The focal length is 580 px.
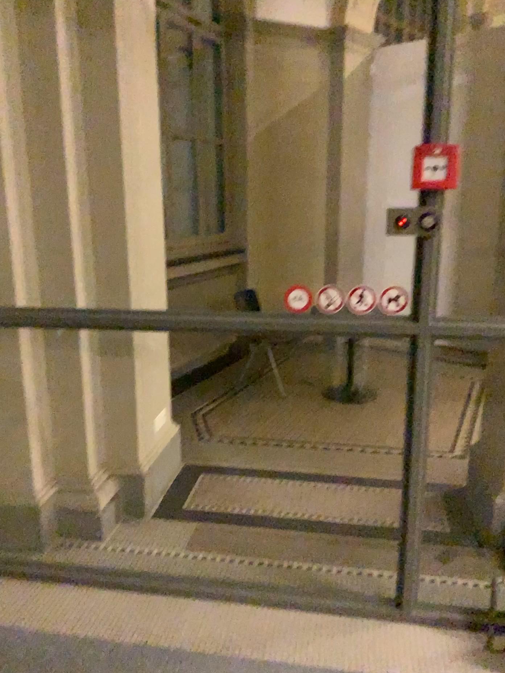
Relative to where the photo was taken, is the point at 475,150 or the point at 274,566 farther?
the point at 274,566

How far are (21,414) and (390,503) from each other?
184 cm

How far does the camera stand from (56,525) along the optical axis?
8.97 feet

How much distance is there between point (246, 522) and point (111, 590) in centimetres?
76

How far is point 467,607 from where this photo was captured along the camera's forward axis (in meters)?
2.32

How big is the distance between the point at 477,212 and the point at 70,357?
1882mm

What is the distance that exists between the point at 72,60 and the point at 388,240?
162 centimetres

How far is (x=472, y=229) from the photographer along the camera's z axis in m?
1.89

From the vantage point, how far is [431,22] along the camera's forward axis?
1.75 m

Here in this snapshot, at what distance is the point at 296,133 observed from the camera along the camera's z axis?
1.95 m

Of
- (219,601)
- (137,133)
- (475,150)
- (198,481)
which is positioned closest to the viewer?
(475,150)

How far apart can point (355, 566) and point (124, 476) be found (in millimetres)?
1211

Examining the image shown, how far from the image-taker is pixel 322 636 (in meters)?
2.14

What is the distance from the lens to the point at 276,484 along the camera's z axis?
322 centimetres

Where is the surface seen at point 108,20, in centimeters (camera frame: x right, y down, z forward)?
(-63, -138, 247)

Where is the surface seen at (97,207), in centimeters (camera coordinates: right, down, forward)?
(-73, -60, 268)

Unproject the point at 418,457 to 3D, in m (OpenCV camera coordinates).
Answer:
(0.61, 0.45, 2.14)

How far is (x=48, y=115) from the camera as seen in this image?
2.46 metres

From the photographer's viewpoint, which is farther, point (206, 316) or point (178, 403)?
point (178, 403)

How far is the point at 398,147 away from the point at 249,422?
2543mm

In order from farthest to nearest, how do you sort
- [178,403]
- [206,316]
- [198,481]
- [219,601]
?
[178,403]
[198,481]
[219,601]
[206,316]

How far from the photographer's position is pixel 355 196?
193cm

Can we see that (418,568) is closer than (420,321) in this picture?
No
